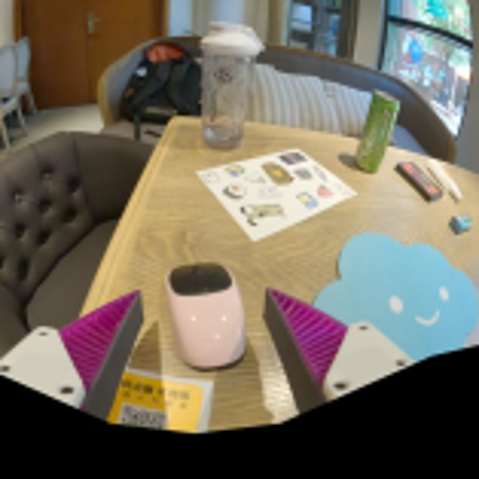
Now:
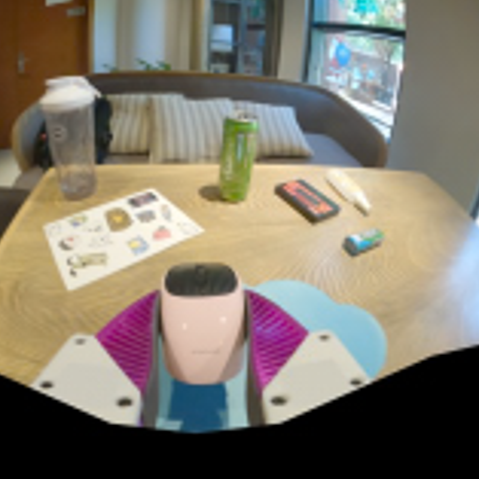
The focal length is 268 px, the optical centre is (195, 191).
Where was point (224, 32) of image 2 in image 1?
[303, 11]
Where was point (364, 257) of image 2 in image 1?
[462, 237]
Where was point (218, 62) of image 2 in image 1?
[296, 40]
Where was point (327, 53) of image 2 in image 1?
[401, 47]
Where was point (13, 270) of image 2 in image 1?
[171, 217]
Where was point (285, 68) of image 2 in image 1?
[360, 55]
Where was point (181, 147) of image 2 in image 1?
[278, 116]
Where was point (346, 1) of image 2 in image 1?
[418, 1]
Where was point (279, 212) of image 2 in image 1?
[403, 187]
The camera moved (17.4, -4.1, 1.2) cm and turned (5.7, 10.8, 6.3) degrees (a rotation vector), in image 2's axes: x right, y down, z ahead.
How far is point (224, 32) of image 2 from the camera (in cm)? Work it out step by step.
Same point in image 1: (303, 11)
Lens distortion: too large to triangulate
Estimated depth ~ 225.6 cm
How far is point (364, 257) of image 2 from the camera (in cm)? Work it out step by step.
Same point in image 1: (462, 237)
Lens distortion: too large to triangulate
Estimated depth ~ 35.0 cm
